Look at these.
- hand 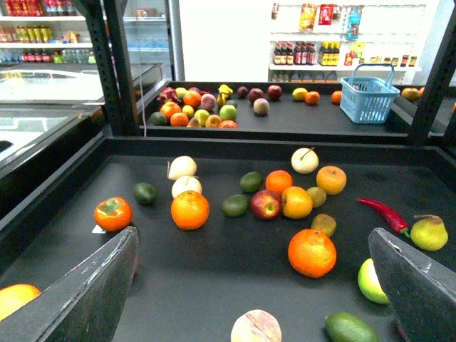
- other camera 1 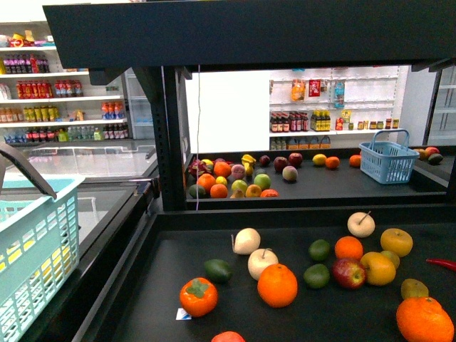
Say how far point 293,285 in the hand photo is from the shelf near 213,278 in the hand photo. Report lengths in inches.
6.7 inches
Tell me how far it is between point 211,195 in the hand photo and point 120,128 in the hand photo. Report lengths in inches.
19.0 inches
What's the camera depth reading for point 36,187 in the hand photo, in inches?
33.5 inches
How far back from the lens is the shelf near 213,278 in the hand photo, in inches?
24.1 inches
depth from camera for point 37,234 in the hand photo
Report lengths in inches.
28.4 inches
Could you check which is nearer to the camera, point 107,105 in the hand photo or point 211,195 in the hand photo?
Point 211,195 in the hand photo
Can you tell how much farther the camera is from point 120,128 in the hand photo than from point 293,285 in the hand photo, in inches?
19.3 inches
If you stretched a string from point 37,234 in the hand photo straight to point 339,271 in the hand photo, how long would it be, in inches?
29.3 inches
